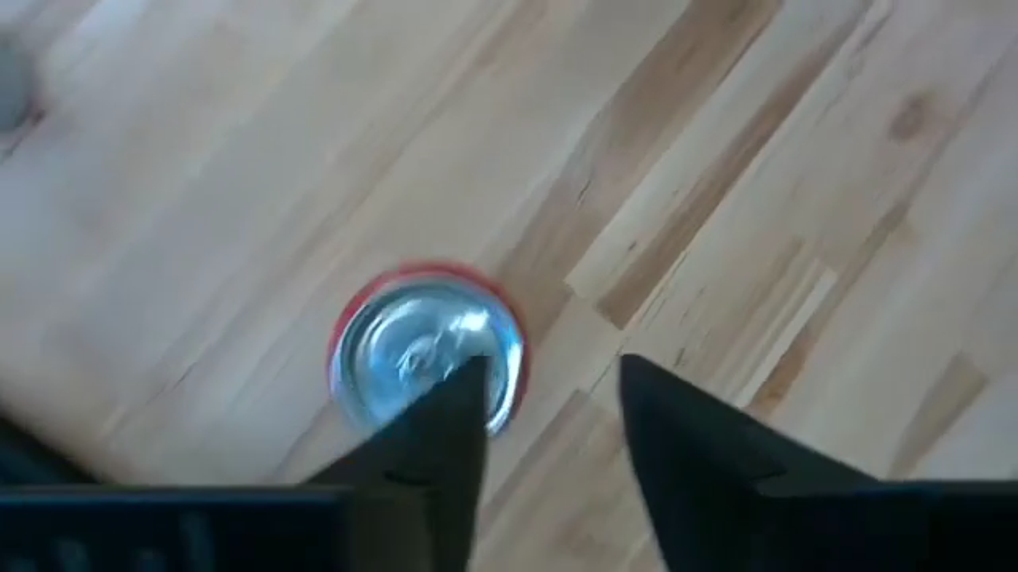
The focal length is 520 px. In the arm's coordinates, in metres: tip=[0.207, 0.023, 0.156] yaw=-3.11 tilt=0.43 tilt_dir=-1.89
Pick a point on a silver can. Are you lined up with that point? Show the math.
Silver can: at (430, 316)
Spot straight below the gripper: (483, 343)
Error right in the picture: about -0.028 m
Error up in the picture: about 0.014 m
Picture right, in the arm's axes = (cos(yaw), sin(yaw)) = (cos(-3.11), sin(-3.11)) = (-1.000, -0.032)
Picture up, in the arm's axes = (-sin(yaw), cos(yaw)) = (0.032, -1.000)
Move = error right * picture right + error up * picture up = -0.028 * (-1.000, -0.032) + 0.014 * (0.032, -1.000) = (0.028, -0.013) m
New position = tip + move = (0.207, 0.023) + (0.028, -0.013) = (0.235, 0.010) m
Length of the move = sqrt(0.028^2 + (-0.013)^2) = 0.031 m
Lined up (within 0.02 m)? 0.031 >= 0.02, so no
